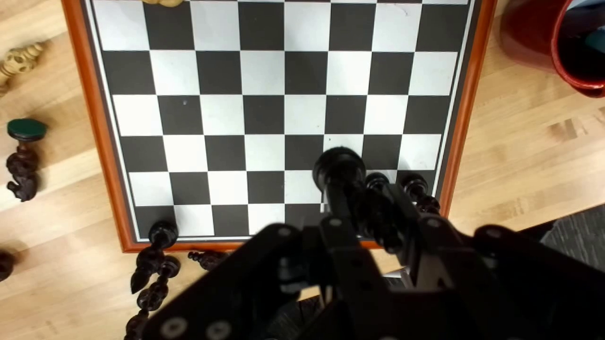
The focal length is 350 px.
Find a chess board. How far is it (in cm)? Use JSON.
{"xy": [236, 85], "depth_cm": 32.2}
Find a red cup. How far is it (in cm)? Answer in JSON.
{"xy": [542, 29], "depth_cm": 27.0}
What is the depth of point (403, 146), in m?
0.35
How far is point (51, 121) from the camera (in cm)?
34.7
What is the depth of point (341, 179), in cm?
17.7
